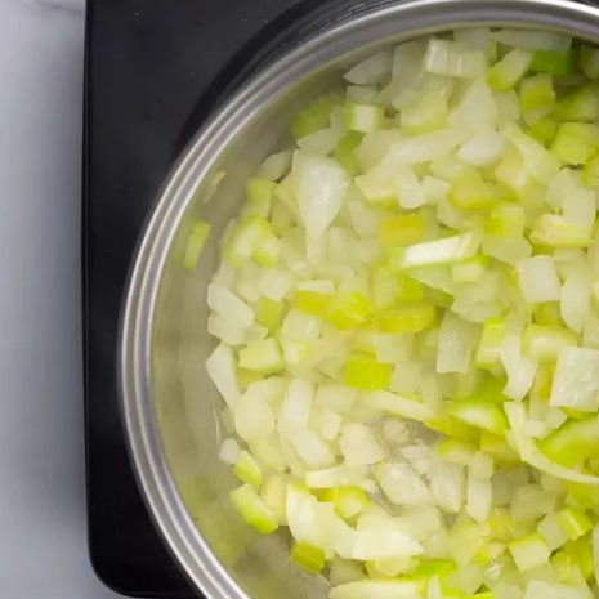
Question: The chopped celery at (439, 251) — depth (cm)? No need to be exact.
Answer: Close to 45 cm.

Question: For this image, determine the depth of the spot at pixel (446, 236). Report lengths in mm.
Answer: I'd say 457 mm.

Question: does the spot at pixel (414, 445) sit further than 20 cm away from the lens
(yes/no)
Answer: Yes.

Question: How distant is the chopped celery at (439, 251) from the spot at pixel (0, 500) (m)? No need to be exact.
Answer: The distance is about 0.17 m.

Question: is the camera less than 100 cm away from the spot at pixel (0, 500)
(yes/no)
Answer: Yes.

